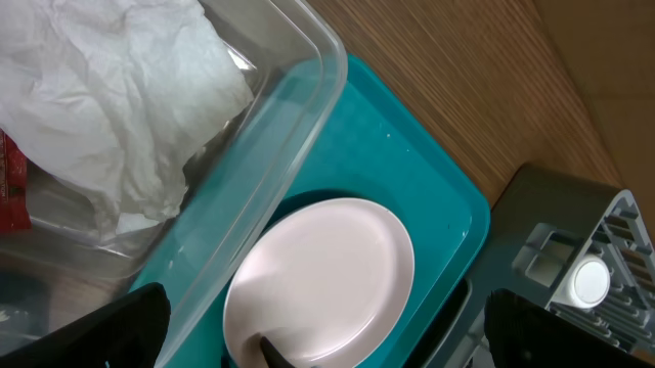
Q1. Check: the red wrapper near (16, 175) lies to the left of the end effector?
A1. Yep

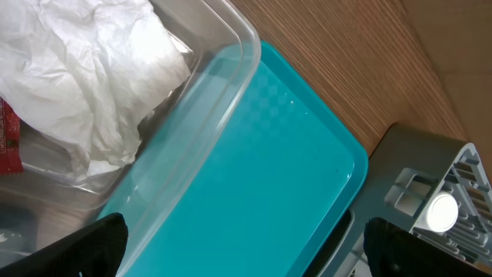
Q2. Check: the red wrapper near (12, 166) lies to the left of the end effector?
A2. Yep

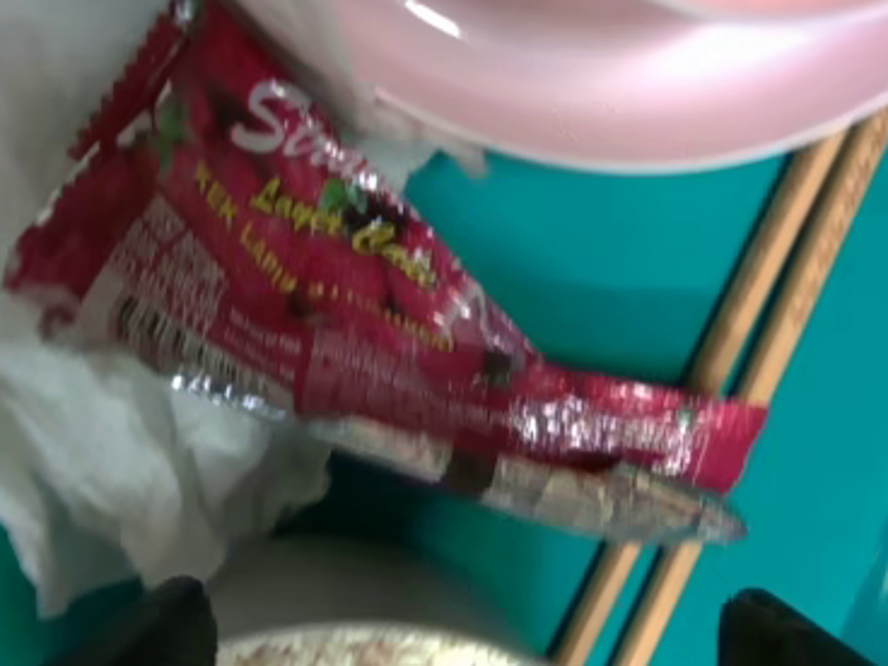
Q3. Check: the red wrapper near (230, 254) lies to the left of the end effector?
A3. Yep

